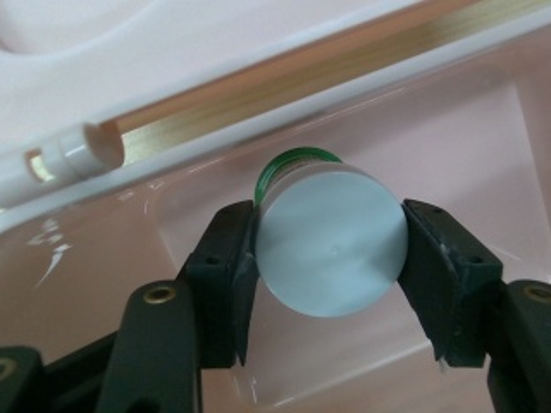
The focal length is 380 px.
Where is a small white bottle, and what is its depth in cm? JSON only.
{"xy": [329, 240], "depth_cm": 9.3}
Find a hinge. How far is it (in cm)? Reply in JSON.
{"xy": [49, 162], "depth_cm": 6.1}
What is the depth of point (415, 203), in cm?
10.0
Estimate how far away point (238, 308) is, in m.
0.079
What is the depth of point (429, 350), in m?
0.219
